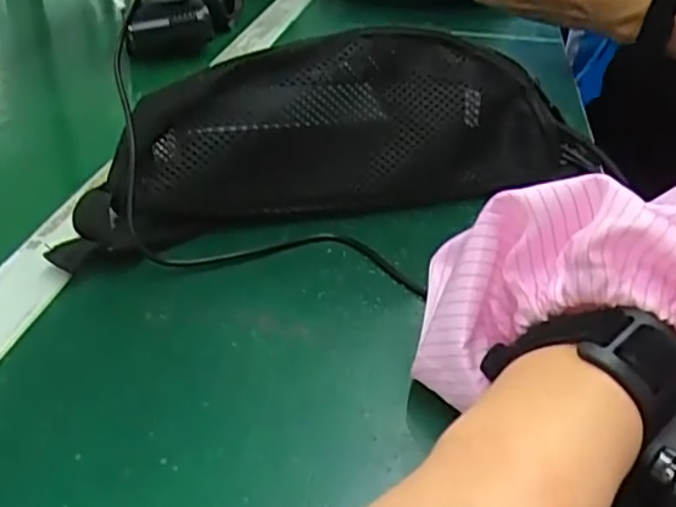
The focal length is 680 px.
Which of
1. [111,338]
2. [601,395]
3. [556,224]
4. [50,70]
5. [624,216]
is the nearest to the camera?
[601,395]

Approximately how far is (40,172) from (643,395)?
1.21 m

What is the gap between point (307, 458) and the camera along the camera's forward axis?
26.8cm

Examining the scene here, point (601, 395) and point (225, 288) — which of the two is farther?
point (225, 288)

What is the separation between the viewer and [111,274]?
14.05 inches

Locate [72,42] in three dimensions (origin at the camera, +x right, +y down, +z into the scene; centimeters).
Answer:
(-42.4, -33.8, 109.3)

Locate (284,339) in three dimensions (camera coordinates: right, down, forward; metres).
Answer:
(-0.026, 0.041, 0.327)

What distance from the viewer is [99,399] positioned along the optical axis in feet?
0.96

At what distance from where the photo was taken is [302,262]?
38.1cm

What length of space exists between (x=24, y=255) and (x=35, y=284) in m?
0.03

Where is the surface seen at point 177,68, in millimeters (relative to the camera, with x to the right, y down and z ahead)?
(-161, -185, 686)

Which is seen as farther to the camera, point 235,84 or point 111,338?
point 235,84

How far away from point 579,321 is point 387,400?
8.9 cm

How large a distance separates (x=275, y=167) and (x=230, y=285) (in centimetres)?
8.1

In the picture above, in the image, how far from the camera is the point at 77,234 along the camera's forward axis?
374mm

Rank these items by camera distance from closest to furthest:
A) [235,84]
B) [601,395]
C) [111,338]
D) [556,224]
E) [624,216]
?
[601,395] < [624,216] < [556,224] < [111,338] < [235,84]

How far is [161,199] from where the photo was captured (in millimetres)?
386

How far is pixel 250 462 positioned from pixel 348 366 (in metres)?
0.07

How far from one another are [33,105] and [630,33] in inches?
37.52

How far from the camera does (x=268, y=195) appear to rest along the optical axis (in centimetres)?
40.2

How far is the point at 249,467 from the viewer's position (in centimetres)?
26.4

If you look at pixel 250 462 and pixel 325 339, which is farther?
pixel 325 339

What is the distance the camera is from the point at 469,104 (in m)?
0.41
